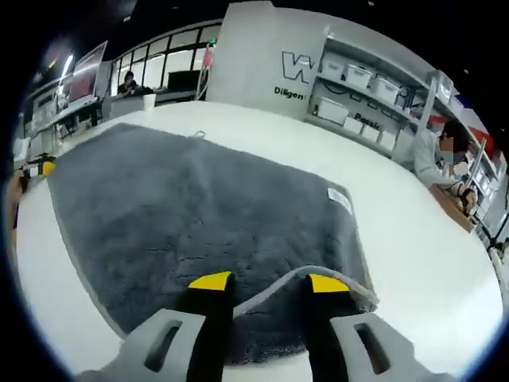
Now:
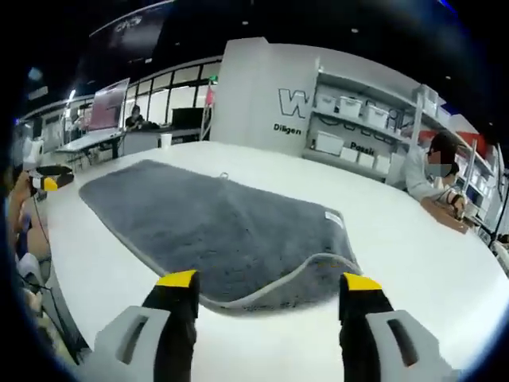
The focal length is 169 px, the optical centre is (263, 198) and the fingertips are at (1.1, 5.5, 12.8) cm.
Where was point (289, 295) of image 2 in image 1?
[250, 341]
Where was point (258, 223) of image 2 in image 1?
[226, 201]
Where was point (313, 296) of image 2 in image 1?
[287, 342]
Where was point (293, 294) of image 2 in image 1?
[257, 340]
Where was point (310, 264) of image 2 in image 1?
[294, 282]
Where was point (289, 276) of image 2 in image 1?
[253, 301]
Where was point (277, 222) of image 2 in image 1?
[255, 200]
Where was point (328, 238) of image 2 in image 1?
[330, 231]
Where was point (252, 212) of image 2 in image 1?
[221, 182]
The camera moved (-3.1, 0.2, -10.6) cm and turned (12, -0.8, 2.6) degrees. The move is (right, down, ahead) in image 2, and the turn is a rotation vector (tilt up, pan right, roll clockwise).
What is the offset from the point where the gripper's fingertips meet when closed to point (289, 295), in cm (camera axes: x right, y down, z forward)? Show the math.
Same point in image 1: (250, 341)
Lens distortion: too large to triangulate
Depth by eye ≈ 16.6 cm
Right of the camera ≈ 2.9 cm
Down from the camera ≈ 10.9 cm
From the fingertips = (right, down, depth) − fingertips = (2.9, 10.9, 16.6) − (1.1, 5.5, 12.8) = (1.8, 5.4, 3.8) cm
Between the fingers? no
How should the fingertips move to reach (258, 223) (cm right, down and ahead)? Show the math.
Same point in image 1: (226, 201)
Lens distortion: small
Without the rotation = (226, 201) rotated by (-12, 0.8, -2.6) degrees = (228, 239)
Shift in x = 228 − 258 = -30 px
Pixels from centre = 228 − 263 = -35 px
Depth = (focal length × move right − pixels from centre × move ahead) ÷ shift = (169 × (-3.1) − (-35) × (-10.6)) ÷ (-30) = (-523.9 − 371) ÷ (-30) = -894.9 ÷ (-30) = 29.8 cm
Right of the camera = (x − centre x) × depth ÷ focal length = (258 − 263) × 29.8 ÷ 169 = -0.9 cm
Down from the camera = (y − centre y) × depth ÷ focal length = (223 − 198) × 29.8 ÷ 169 = 4.4 cm
From the fingertips = (right, down, depth) − fingertips = (-0.9, 4.4, 29.8) − (1.1, 5.5, 12.8) = (-2.0, -1.1, 17.0) cm
Between the fingers? no
